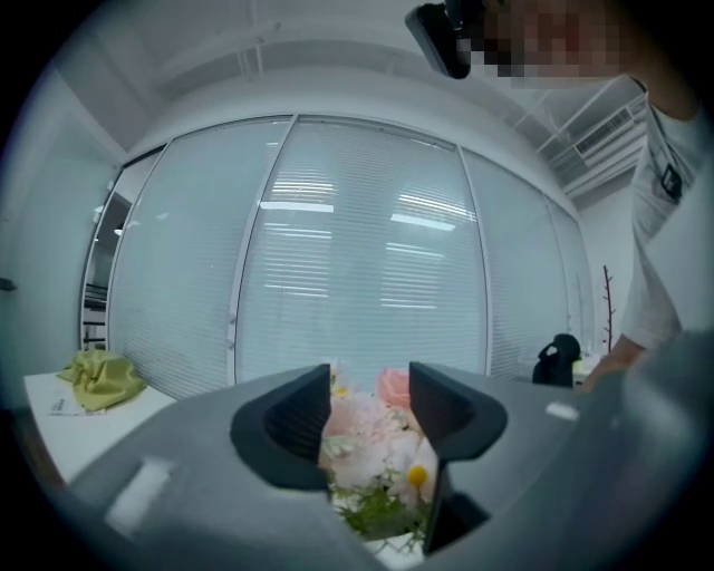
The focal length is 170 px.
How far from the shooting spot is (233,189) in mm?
662

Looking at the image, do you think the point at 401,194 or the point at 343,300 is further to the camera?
the point at 401,194

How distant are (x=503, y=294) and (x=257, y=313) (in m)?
1.23

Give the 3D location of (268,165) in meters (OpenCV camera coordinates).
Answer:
(-0.489, -0.626, 0.708)

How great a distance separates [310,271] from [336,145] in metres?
0.77

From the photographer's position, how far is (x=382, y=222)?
74.7 centimetres

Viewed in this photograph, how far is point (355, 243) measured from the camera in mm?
710

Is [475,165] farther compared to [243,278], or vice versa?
[475,165]

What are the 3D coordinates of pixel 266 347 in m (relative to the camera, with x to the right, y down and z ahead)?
(-0.374, 0.249, 0.585)

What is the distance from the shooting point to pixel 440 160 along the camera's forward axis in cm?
89.3

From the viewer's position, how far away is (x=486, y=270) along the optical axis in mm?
781

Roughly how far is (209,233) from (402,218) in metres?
0.93

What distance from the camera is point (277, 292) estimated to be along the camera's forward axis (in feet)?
2.06

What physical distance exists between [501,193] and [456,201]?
50.5cm

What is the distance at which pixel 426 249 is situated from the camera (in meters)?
0.76

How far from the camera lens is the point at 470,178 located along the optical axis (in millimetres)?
886

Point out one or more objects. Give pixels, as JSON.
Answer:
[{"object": "flowers", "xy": [374, 446]}, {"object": "green cloth", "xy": [99, 380]}]
